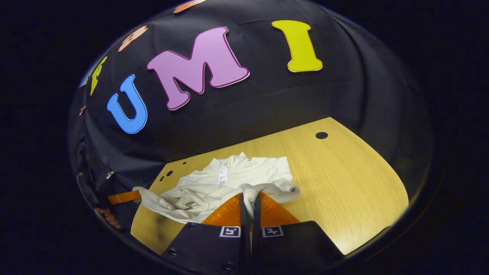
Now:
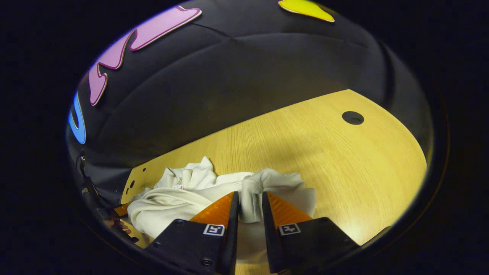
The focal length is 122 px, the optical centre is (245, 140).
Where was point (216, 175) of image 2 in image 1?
[250, 158]
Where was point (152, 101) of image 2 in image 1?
[219, 119]
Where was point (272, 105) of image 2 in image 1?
[279, 127]
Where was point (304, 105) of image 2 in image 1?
[295, 128]
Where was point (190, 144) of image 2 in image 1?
[231, 146]
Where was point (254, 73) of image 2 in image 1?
[271, 112]
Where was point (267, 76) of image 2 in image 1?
[277, 113]
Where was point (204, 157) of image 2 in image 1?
[243, 151]
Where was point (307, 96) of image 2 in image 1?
[298, 122]
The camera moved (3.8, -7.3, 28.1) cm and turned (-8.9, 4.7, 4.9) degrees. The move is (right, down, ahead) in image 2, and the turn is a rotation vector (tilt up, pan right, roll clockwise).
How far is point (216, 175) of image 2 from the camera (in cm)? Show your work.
Match in image 1: (250, 158)
Lens distortion: too large to triangulate
Depth by eye ≈ 22.3 cm
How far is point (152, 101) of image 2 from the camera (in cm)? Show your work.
Match in image 1: (219, 119)
Lens distortion: too large to triangulate
Depth by eye ≈ 20.0 cm
